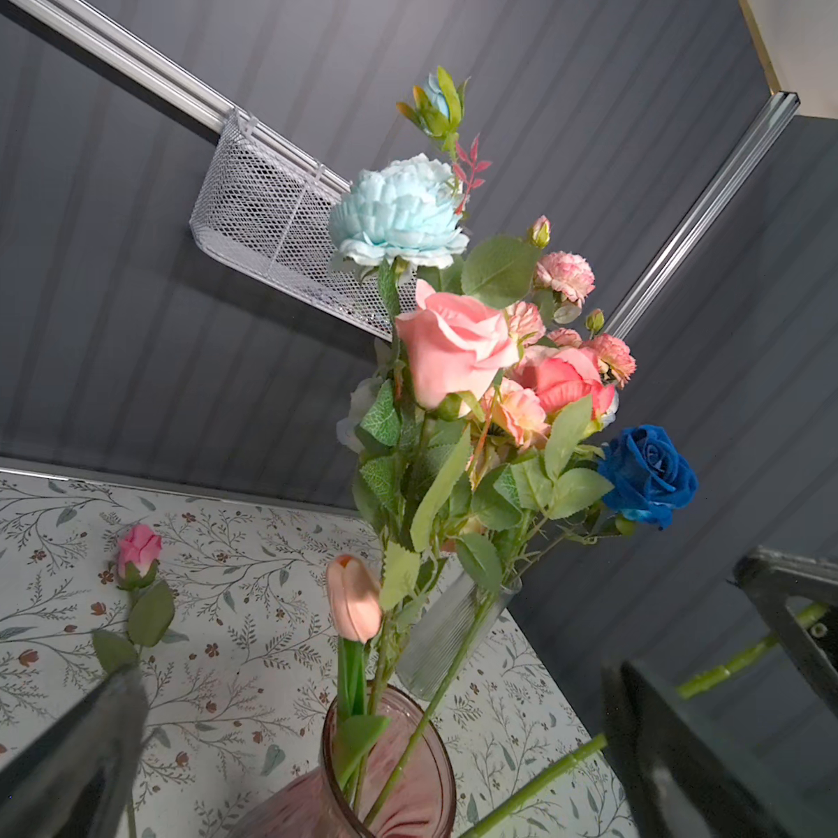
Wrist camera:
<question>Would the NumPy slice img[:, :img.shape[1] // 2] include the deep blue rose located at <653, 478>?
Options: yes | no</question>
<answer>no</answer>
<question>To put the pink fabric rose located at <560, 373> at the image centre by sliding the object itself, should it move right or left?
Options: right | left</question>
<answer>left</answer>
